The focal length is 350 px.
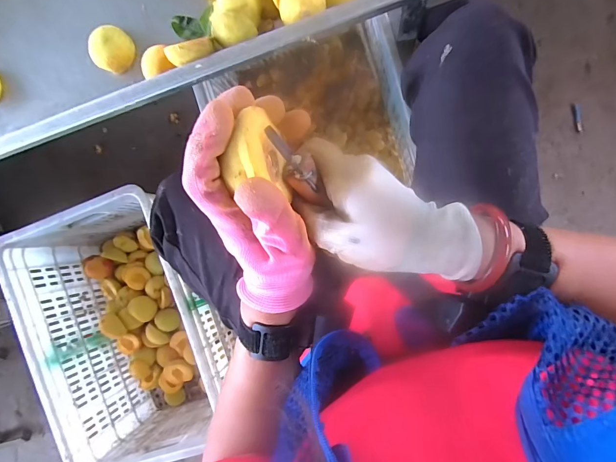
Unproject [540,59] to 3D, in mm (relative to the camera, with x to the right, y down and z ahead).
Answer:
(546, -399, 828)

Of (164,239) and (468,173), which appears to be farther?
(164,239)

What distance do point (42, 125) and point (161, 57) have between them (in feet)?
0.669

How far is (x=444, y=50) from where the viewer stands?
394 millimetres

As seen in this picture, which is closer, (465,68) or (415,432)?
(415,432)

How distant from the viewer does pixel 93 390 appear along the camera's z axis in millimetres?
822

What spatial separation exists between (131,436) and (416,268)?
3.034 ft

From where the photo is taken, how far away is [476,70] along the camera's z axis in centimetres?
36.9

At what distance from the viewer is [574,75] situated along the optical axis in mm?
809

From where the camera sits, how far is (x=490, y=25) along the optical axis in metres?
0.361

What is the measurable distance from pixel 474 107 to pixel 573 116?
621 millimetres

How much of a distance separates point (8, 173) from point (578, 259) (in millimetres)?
1339

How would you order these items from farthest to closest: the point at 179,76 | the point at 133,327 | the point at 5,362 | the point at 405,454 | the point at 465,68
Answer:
the point at 5,362, the point at 133,327, the point at 179,76, the point at 465,68, the point at 405,454

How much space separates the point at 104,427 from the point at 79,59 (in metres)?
0.766

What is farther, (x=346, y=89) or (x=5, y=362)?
(x=5, y=362)

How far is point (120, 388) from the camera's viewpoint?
889 mm

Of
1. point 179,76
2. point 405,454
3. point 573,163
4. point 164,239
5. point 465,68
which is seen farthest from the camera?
point 573,163

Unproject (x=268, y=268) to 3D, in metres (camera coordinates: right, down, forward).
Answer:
(-0.026, 0.026, 0.238)

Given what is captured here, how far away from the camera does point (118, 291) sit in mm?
918

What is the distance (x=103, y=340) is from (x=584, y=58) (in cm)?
133.5

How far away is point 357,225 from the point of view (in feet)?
0.753

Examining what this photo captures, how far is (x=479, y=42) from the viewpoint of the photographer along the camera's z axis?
1.192ft

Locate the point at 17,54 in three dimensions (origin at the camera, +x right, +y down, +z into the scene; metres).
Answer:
(-0.451, -0.273, 0.586)
